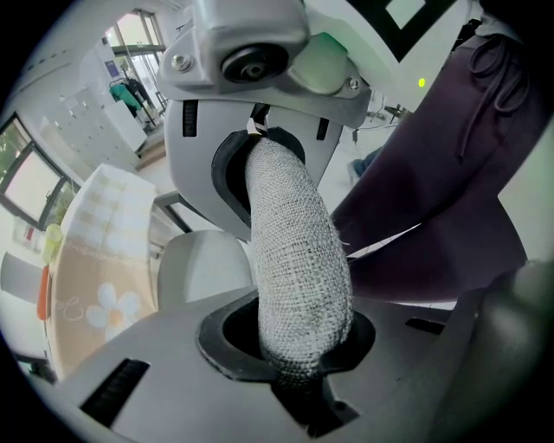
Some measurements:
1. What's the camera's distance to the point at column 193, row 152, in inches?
I'd estimate 2.8 in.
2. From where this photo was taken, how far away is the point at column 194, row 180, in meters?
I'd say 0.083 m.
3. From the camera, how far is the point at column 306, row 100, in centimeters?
About 6.9 cm.
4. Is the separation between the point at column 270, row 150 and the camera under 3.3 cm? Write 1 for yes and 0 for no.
0
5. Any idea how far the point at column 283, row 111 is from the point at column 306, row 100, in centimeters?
Close to 1.7 cm.
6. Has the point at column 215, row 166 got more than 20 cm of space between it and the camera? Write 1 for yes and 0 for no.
0
